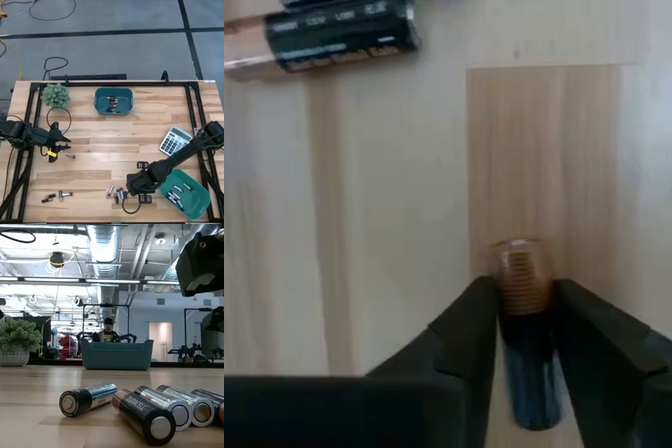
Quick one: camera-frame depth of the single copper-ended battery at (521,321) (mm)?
~80 millimeters
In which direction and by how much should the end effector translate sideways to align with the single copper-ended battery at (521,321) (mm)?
left 4 millimeters
